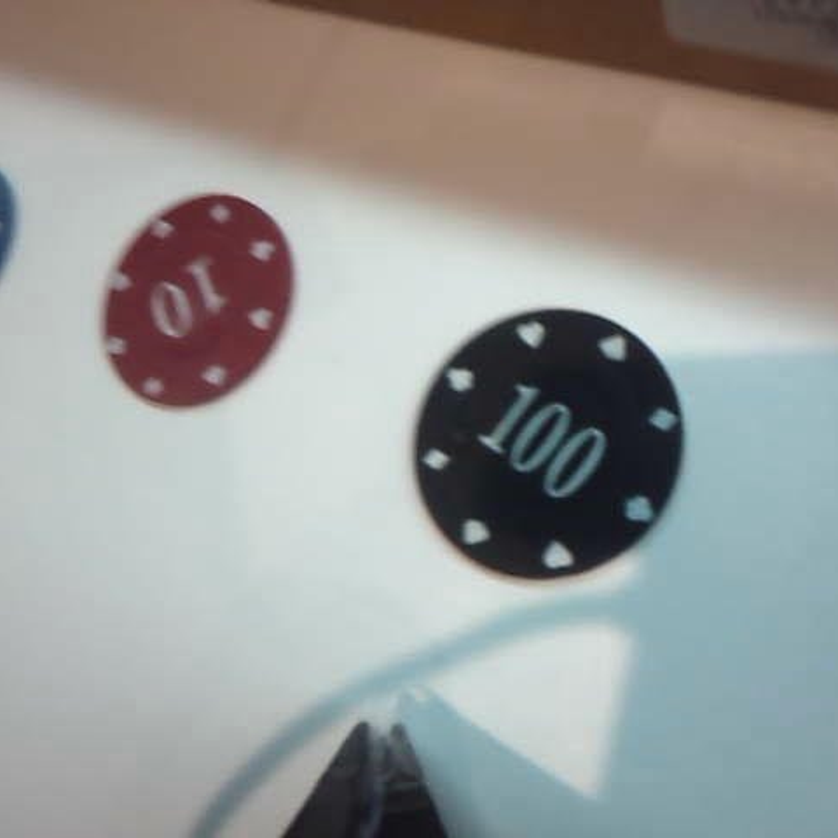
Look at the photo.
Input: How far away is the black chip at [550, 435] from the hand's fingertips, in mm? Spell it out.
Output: Forty-four millimetres
